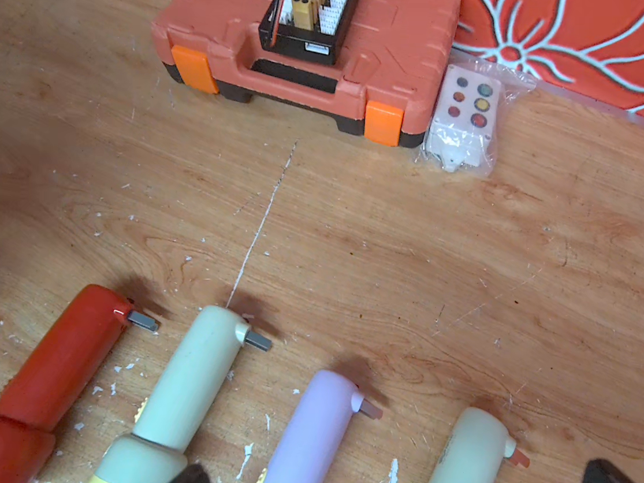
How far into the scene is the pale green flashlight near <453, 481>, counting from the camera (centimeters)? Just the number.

23

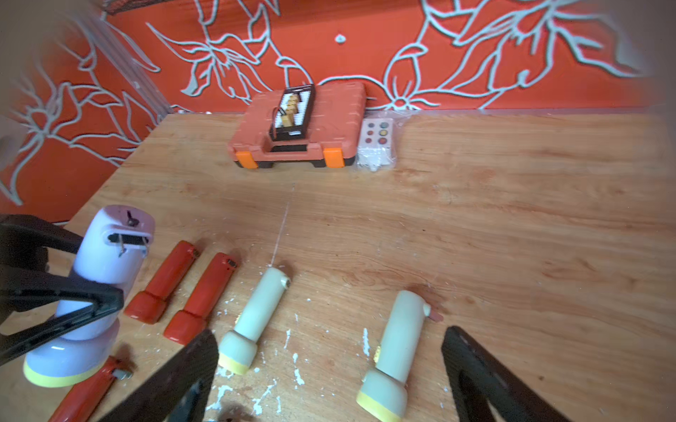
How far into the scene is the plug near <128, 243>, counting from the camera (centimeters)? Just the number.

18

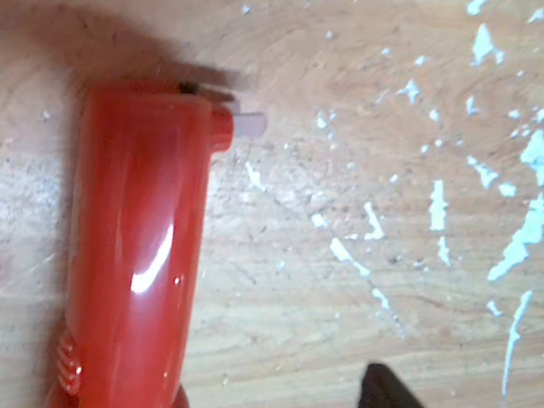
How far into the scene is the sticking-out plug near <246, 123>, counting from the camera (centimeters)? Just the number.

18

